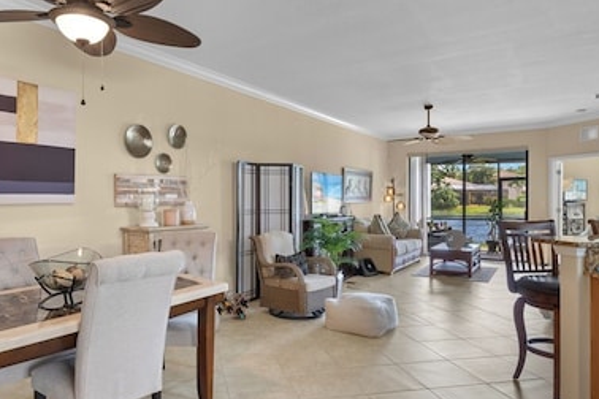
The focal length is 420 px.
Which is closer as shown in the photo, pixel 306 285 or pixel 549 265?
pixel 549 265

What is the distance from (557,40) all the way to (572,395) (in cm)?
312

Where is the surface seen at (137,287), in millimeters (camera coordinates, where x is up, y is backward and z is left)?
(-397, -1811, 737)

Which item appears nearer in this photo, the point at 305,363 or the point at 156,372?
the point at 156,372

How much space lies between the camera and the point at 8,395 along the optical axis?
269 cm

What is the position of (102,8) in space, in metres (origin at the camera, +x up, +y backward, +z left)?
(0.93, -1.99, 0.97)

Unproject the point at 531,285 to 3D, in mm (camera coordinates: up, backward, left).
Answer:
(-585, -2928, -1546)

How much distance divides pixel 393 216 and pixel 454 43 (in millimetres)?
5701

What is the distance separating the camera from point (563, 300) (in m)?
2.63

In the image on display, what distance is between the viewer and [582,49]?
4.37m

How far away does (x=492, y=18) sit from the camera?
354 cm

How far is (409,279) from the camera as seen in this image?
22.7 feet

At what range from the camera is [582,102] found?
669cm

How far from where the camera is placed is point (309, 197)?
691cm

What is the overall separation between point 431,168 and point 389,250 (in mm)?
4096

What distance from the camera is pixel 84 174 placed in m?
3.48

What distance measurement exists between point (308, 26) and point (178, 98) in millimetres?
1657

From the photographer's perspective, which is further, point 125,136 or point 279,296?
point 279,296

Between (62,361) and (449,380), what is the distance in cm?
257

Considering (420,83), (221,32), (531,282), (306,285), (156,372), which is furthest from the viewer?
(420,83)

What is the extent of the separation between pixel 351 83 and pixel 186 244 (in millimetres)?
3127

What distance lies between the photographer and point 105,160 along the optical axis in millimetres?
3662

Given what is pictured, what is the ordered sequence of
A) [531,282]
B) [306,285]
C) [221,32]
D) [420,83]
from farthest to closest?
[420,83]
[306,285]
[221,32]
[531,282]
